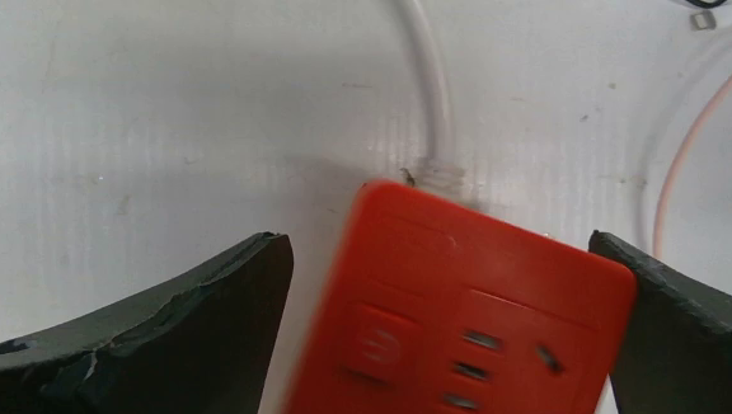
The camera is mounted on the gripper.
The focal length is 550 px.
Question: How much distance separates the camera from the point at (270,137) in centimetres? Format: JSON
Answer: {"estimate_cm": 20.4}

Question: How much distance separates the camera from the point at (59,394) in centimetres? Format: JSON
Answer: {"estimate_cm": 7.0}

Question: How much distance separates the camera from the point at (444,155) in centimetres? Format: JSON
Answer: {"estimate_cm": 20.6}

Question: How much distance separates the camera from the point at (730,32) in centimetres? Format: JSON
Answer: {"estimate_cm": 21.1}

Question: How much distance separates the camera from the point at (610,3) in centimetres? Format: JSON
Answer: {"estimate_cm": 20.9}

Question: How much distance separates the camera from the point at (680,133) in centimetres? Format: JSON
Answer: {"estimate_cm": 21.1}

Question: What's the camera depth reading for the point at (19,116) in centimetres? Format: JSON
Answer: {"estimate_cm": 20.0}

